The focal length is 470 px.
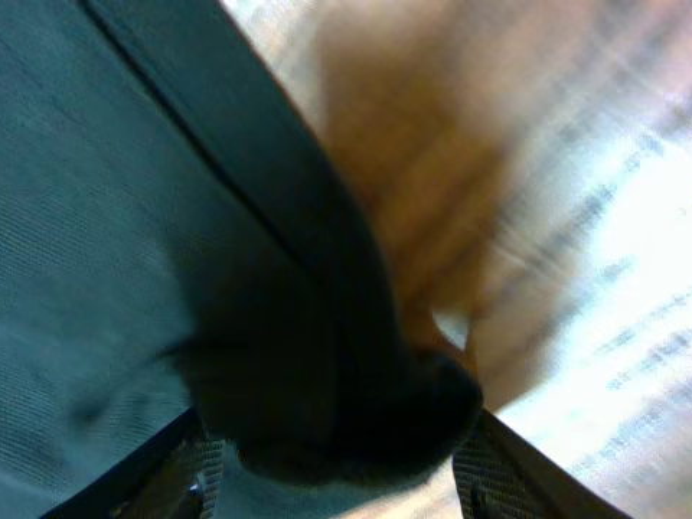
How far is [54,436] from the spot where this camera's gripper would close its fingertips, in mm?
65

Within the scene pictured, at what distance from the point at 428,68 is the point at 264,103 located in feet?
0.079

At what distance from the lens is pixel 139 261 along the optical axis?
0.083m

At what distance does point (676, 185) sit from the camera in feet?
0.229

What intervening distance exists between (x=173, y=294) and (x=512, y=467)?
0.206ft

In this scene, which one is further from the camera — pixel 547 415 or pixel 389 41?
pixel 547 415

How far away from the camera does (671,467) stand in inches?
3.77

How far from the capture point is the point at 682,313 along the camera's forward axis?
79mm

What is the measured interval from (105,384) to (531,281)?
87mm

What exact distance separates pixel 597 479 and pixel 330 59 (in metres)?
0.099

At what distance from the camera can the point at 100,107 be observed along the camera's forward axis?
7.1 cm

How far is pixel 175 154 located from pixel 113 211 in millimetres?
16

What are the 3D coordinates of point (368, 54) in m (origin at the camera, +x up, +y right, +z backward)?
(0.029, 0.003, -0.066)

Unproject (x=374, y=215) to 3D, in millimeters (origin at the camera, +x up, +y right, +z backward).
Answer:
(7, 5, -76)

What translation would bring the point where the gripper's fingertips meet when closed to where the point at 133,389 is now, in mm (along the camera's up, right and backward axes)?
(7, -42, -1)

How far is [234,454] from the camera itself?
9.9cm

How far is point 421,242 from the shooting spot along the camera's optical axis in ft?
0.258

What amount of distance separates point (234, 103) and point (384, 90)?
0.073 ft

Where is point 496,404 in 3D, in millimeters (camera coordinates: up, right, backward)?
(-29, 30, -93)

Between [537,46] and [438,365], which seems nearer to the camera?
[537,46]

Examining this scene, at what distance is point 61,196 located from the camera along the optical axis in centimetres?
7.9

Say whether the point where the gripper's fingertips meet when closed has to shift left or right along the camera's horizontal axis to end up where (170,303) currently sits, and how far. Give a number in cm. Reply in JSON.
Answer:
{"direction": "left", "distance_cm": 3.0}

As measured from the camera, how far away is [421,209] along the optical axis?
7.6 cm
